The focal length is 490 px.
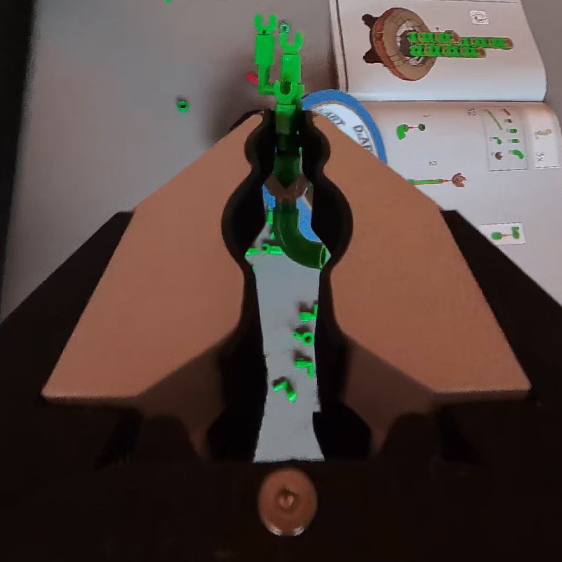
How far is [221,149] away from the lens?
4.33 inches

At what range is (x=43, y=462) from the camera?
0.065 metres

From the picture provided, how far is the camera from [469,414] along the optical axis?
67 mm

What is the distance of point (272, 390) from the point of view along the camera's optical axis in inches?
13.58

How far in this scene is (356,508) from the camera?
5.7cm

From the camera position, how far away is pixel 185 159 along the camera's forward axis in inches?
13.67

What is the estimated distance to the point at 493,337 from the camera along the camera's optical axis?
0.074 metres

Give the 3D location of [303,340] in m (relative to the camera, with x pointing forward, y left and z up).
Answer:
(0.347, -0.016, -0.032)

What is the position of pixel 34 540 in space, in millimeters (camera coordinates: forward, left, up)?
(56, 23, -23)

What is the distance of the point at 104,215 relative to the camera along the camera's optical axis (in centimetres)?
34.0

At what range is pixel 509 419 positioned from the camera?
0.219 ft

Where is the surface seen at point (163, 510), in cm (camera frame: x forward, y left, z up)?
(5.7, 1.2, -2.1)
